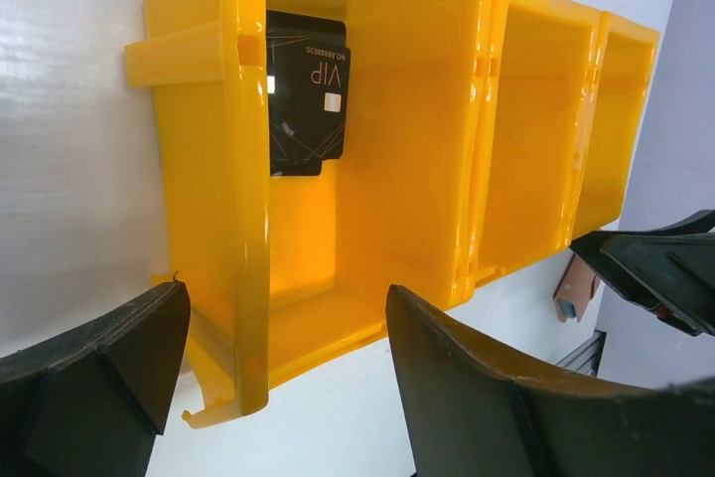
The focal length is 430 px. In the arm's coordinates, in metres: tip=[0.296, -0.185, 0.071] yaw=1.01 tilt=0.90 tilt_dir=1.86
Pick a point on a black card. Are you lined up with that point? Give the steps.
Black card: pixel (308, 94)
Spot straight below the gripper: (201, 251)
Error right in the picture ~ 0.052 m
Error up in the picture ~ 0.070 m
Picture right, in the arm's axes = (cos(yaw), sin(yaw)) = (cos(1.01), sin(1.01)) = (0.532, 0.847)
Picture up, in the arm's axes = (-sin(yaw), cos(yaw)) = (-0.847, 0.532)
Move = error right * picture right + error up * picture up = 0.052 * (0.532, 0.847) + 0.070 * (-0.847, 0.532) = (-0.032, 0.081) m
Target = tip + move = (0.296, -0.185) + (-0.032, 0.081) = (0.264, -0.104) m
Distance to move = sqrt((-0.032)**2 + 0.081**2) = 0.087 m
Lined up (within 0.02 m)? 0.087 >= 0.02, so no
